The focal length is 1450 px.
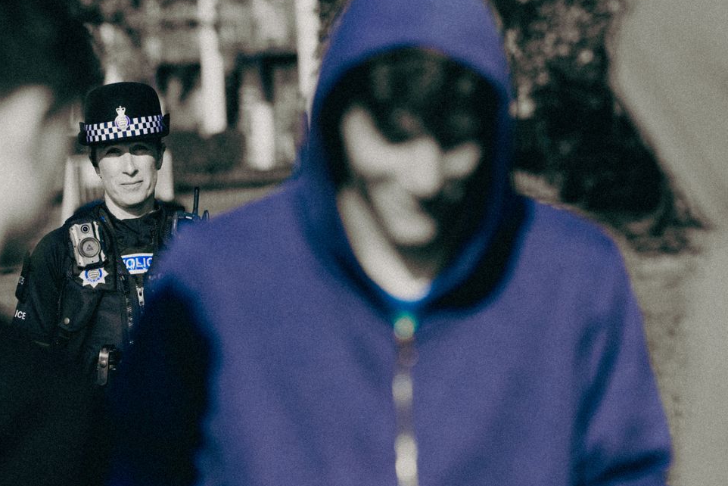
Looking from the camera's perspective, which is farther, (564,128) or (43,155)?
(564,128)

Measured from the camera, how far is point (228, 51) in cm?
4794

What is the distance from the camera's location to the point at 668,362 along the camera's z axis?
11839 millimetres

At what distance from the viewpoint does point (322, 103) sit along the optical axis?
2289 millimetres

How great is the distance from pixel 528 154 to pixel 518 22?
11.5 meters

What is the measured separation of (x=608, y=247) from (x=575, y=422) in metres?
0.30

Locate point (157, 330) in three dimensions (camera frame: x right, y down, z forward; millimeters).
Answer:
(-326, 138, 2275)

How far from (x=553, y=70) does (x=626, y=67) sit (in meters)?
20.1

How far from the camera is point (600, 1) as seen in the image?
17973 millimetres

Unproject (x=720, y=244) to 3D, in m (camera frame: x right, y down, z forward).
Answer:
(0.40, 0.00, 1.68)

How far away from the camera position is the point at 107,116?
4309 mm

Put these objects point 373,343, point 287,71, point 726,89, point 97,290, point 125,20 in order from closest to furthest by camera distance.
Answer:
point 726,89, point 373,343, point 97,290, point 125,20, point 287,71

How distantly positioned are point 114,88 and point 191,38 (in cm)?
4368

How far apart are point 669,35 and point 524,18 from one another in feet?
59.1

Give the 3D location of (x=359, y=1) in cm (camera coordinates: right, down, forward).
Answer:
(-1, -38, 228)

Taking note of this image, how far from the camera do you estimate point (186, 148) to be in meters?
39.2

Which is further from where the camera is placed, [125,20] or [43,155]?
[125,20]

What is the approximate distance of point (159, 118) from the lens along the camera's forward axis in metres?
4.42

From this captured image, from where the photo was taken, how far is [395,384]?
7.10 feet

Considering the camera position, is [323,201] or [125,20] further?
[125,20]

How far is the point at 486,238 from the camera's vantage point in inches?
87.3

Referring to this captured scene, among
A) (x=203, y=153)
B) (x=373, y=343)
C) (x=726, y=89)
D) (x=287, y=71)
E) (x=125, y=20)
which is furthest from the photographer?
(x=287, y=71)

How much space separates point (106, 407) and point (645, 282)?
624 inches
